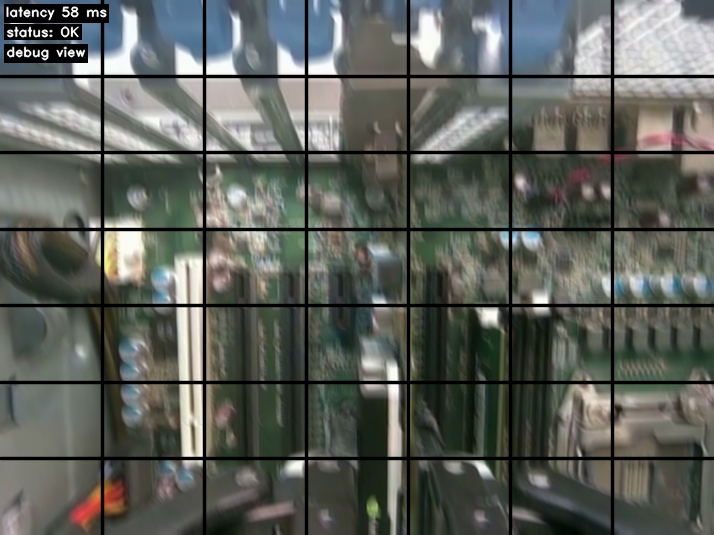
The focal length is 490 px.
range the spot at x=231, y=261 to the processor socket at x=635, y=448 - 20 centimeters.
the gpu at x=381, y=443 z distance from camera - 12 centimeters.
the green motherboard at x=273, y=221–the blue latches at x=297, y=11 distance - 13 centimeters.
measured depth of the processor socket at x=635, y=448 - 22 centimeters.
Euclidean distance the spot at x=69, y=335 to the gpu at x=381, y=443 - 13 centimeters.
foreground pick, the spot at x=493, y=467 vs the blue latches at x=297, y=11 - The blue latches at x=297, y=11.
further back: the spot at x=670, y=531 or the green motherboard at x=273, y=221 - The green motherboard at x=273, y=221.
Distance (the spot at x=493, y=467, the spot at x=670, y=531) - 12 centimeters.
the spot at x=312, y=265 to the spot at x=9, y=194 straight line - 11 centimeters.
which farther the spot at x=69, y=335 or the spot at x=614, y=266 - The spot at x=614, y=266.
